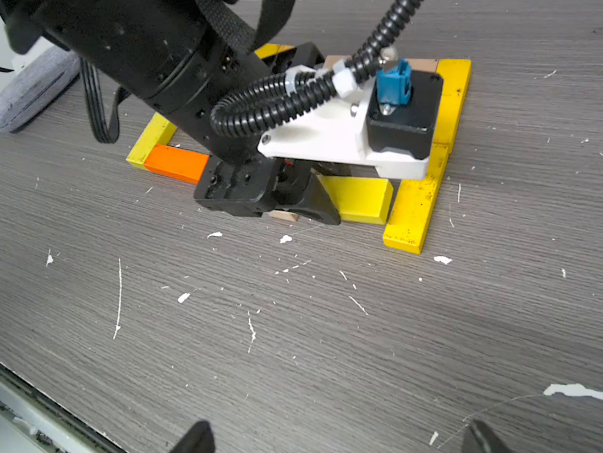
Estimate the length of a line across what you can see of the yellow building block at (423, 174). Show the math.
True span ≈ 17.1 cm
Endpoints: (400, 249), (460, 59)
Span in pixels = √((460 - 400)² + (249 - 59)²) = 199 px
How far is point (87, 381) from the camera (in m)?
0.324
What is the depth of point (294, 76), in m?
0.174
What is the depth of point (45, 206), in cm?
44.1
